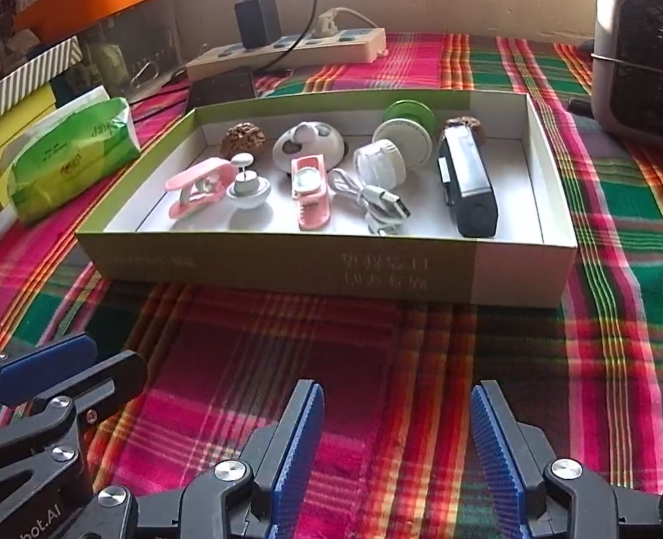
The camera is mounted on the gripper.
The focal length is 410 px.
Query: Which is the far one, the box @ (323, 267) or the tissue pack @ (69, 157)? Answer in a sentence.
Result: When the box @ (323, 267) and the tissue pack @ (69, 157) are compared by camera distance, the farther is the tissue pack.
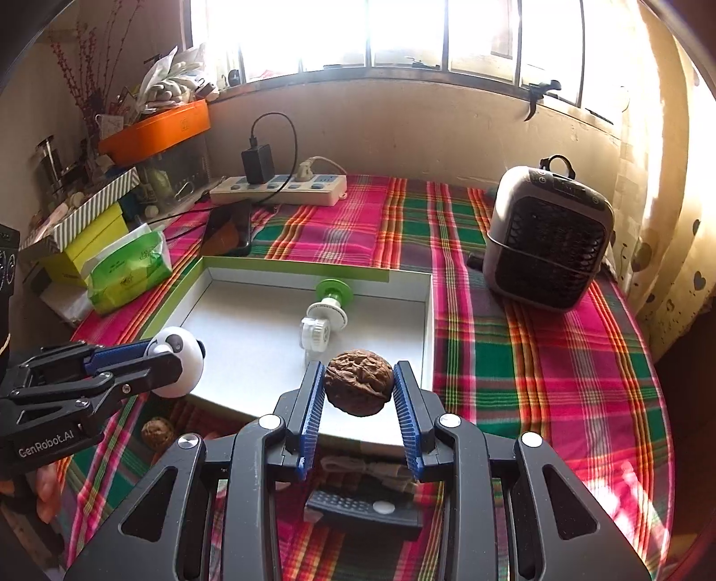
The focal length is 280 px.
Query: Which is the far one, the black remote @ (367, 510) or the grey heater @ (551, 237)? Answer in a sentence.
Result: When the black remote @ (367, 510) and the grey heater @ (551, 237) are compared by camera distance, the farther is the grey heater.
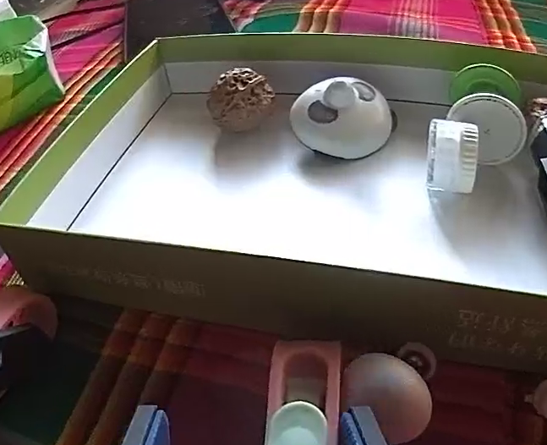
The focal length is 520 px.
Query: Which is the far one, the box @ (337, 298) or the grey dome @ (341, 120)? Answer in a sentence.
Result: When the box @ (337, 298) and the grey dome @ (341, 120) are compared by camera distance, the farther is the grey dome.
